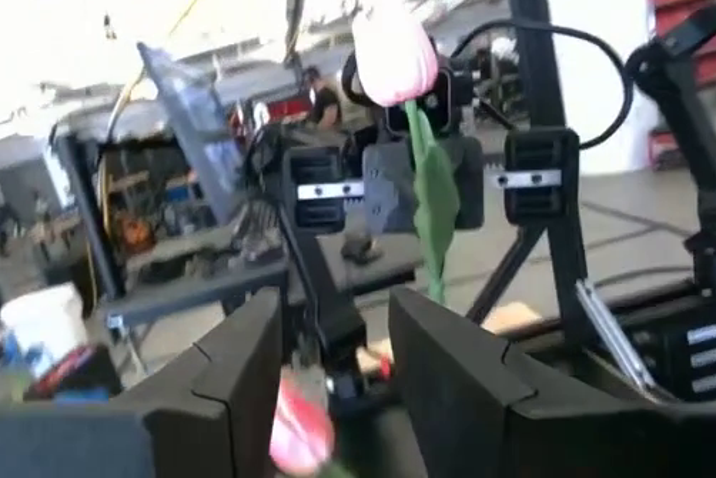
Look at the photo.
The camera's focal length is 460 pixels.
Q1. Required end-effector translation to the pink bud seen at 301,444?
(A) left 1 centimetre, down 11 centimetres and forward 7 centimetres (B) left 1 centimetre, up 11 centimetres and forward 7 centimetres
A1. A

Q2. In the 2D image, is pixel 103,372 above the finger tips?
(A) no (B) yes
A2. A

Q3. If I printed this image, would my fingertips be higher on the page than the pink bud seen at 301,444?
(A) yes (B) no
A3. A

